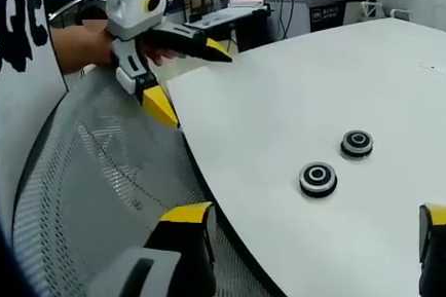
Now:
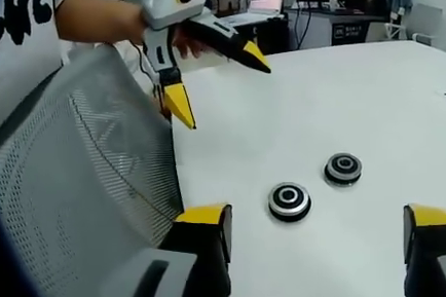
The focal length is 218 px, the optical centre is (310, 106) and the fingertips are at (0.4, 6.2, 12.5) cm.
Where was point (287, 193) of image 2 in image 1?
[316, 172]
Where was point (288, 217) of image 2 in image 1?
[319, 193]
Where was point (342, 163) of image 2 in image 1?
[356, 139]
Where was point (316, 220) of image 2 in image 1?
[342, 193]
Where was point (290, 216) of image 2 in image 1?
[321, 192]
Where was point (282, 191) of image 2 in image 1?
[311, 171]
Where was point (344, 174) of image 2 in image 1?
[359, 148]
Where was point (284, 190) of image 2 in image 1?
[313, 170]
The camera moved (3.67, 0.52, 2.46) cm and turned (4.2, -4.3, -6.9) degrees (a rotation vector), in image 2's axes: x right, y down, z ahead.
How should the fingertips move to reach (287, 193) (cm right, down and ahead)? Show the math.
Match in image 1: (316, 172)
Lens distortion: small
With the camera's turn undone = (316, 172) rotated by (-4.2, 4.3, 6.9) degrees = (324, 191)
Parallax in x = 324 − 287 = 37 px
Pixels from centre = 324 − 310 = 14 px
Depth = (focal length × move right − pixels from centre × move ahead) / parallax = (218 × 3.67 − 14 × 2.46) / 37 = (800.06 − 34.44) / 37 = 765.62 / 37 = 20.7 cm
Right of the camera ≈ -2.4 cm
Down from the camera ≈ 8.9 cm
Offset = (right, down, depth) − fingertips = (-2.4, 8.9, 20.7) − (0.4, 6.2, 12.5) = (-2.8, 2.7, 8.2) cm
If I closed now, would that point be between the fingertips? no
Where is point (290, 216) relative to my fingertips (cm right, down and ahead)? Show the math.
Match in image 1: (321, 192)
Lens distortion: too large to triangulate
Depth by eye ≈ 19.4 cm
Right of the camera ≈ -2.0 cm
Down from the camera ≈ 10.8 cm
Offset = (right, down, depth) − fingertips = (-2.0, 10.8, 19.4) − (0.4, 6.2, 12.5) = (-2.4, 4.6, 6.9) cm
If I closed now, would that point be between the fingertips? no
